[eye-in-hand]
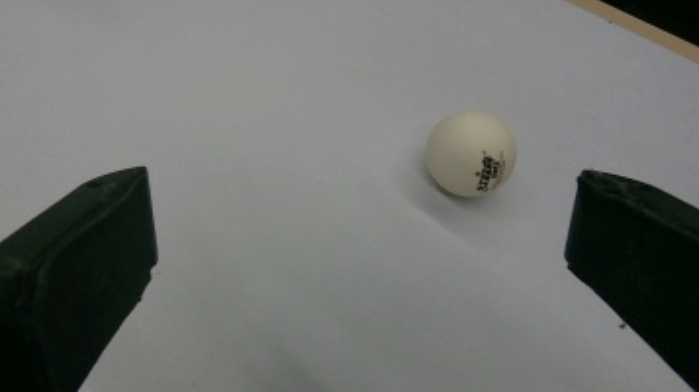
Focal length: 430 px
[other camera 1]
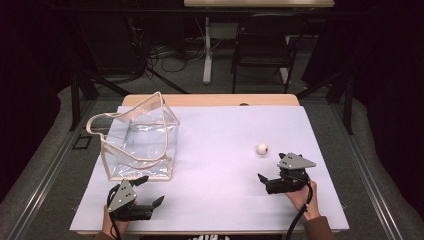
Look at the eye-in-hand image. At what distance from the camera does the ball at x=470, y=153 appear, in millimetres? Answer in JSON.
{"value_mm": 180}
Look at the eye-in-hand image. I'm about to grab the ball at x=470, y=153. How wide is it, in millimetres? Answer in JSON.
{"value_mm": 38}
